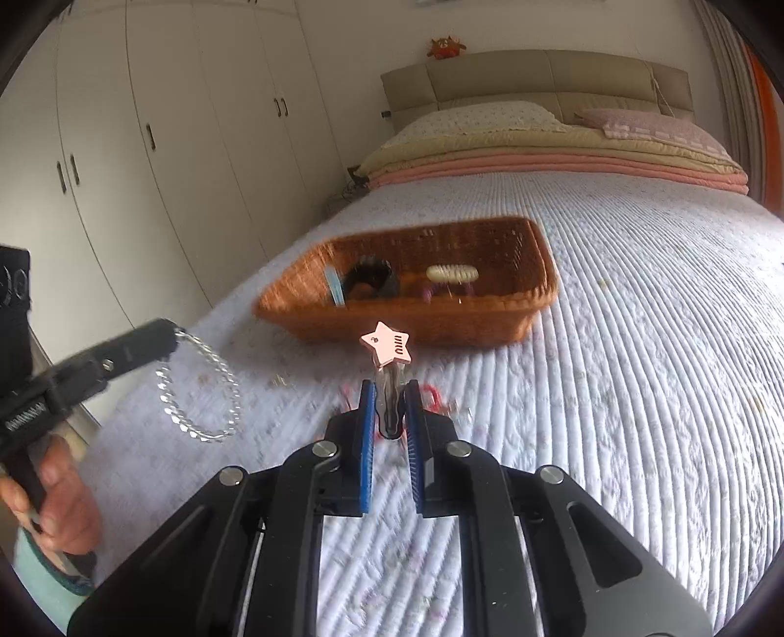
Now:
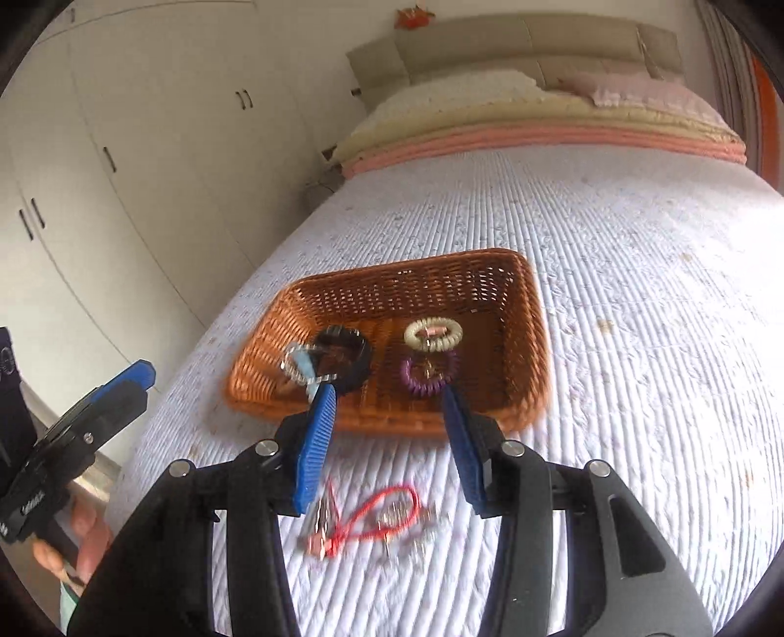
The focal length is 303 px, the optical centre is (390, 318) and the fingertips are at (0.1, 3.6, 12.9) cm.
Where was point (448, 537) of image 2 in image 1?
[469, 433]
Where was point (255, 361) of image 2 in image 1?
[286, 289]
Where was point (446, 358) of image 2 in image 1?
[463, 290]
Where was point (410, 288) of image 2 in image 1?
[434, 247]
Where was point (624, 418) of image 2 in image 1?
[627, 343]
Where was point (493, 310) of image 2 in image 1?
[505, 267]
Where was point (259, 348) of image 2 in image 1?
[290, 279]
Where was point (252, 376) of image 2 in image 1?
[281, 301]
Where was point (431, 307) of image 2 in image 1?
[451, 261]
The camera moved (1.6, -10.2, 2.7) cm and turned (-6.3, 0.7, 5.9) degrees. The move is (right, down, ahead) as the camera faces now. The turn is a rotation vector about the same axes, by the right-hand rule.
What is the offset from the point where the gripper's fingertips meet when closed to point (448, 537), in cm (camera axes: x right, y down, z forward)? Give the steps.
Same point in image 1: (469, 433)
Lens distortion: too large to triangulate
Depth: about 16.8 cm
Right of the camera: about 4.0 cm
Down from the camera: about 15.3 cm
From the fingertips = (right, down, depth) - fingertips = (4.0, 15.3, 16.8) - (0.1, 3.6, 12.9) = (3.9, 11.7, 3.9) cm
Is that point where the fingertips would close? no
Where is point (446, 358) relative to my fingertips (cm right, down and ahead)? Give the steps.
Same point in image 1: (463, 290)
Lens distortion: small
Without the rotation = (463, 290) rotated by (6.3, -0.7, -5.9) degrees = (455, 249)
Parallax in y = 249 - 358 = -109 px
Pixels from centre = 249 - 318 = -69 px
Depth = (focal length * move down - pixels from centre * move ahead) / parallax = (303 * (-10.2) - (-69) * 2.7) / (-109) = (-3090.6 - (-186.3)) / (-109) = -2904.3 / (-109) = 26.6 cm
Right of the camera = (x - centre x) * depth / focal length = (446 - 390) * 26.6 / 303 = 4.9 cm
Down from the camera = (y - centre y) * depth / focal length = (358 - 318) * 26.6 / 303 = 3.5 cm
From the fingertips = (right, down, depth) - fingertips = (4.9, 3.5, 26.6) - (0.1, 3.6, 12.9) = (4.8, -0.1, 13.7) cm
Is that point where the fingertips would close? no
